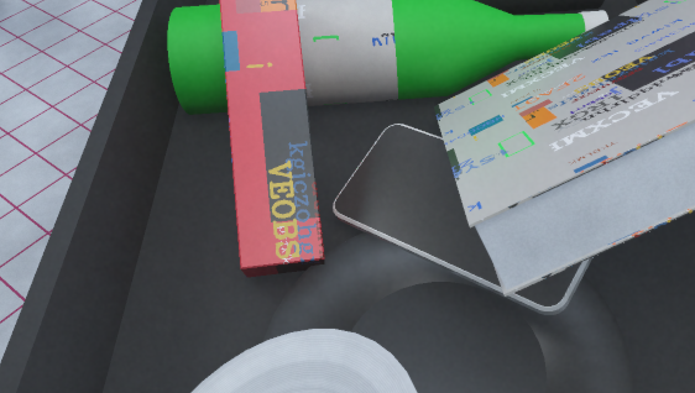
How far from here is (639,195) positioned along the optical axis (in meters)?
0.223

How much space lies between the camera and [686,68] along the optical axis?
0.263 metres

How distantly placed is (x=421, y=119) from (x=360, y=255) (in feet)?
0.452

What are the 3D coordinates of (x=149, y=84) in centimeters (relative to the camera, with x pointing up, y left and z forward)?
(7.5, 13.1, 46.2)

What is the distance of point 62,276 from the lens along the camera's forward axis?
1.082ft

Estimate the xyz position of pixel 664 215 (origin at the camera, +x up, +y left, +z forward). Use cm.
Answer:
(-0.7, -10.8, 22.4)

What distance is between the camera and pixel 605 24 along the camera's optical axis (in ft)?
1.397

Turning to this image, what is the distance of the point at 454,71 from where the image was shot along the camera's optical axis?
456 millimetres

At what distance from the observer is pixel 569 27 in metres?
0.462

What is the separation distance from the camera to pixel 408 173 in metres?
0.403

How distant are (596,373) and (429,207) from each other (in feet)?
0.410

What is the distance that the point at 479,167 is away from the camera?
11.10 inches

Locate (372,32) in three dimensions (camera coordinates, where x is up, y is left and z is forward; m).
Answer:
(0.109, -0.017, 0.448)

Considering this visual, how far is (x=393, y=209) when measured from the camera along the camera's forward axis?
15.49 inches
